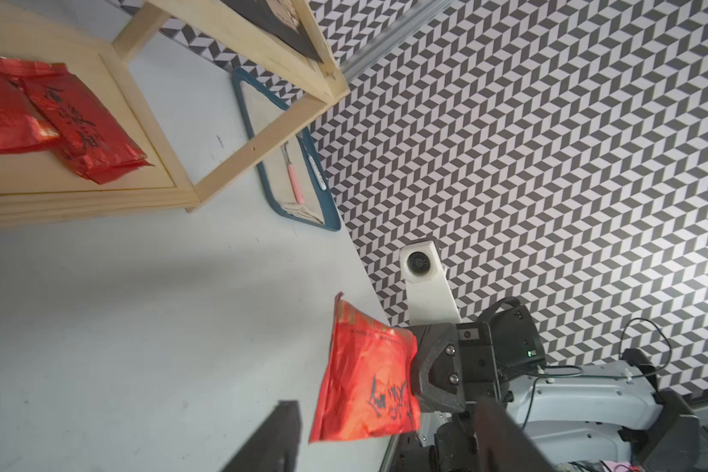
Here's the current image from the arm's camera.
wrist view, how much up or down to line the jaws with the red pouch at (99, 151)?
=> About 1.7 inches up.
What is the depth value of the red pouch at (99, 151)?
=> It's roughly 9.5 inches from the lens.
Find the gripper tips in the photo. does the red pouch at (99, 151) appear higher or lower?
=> The red pouch at (99, 151) is higher in the photo.
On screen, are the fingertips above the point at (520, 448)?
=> Yes.
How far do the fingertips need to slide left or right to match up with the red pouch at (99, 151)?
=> Best guess: 9.1 inches to the left.
